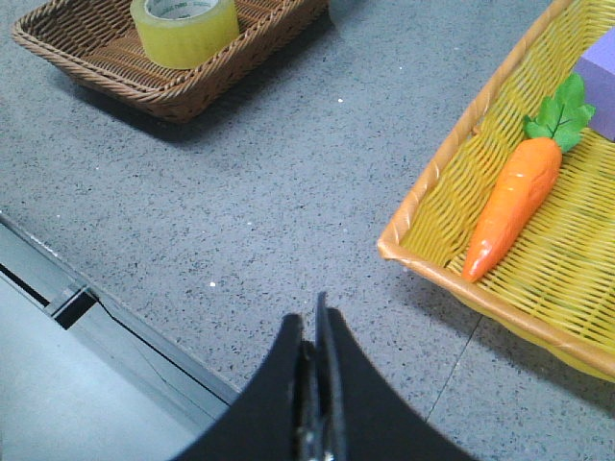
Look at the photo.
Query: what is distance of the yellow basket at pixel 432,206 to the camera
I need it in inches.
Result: 12.7 in
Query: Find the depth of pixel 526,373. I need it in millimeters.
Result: 303 mm
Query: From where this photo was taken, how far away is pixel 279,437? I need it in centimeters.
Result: 6.6 cm
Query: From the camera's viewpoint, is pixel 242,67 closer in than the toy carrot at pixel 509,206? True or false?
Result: false
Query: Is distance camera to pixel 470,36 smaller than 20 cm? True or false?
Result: false
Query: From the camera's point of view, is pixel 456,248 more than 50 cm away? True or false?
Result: false
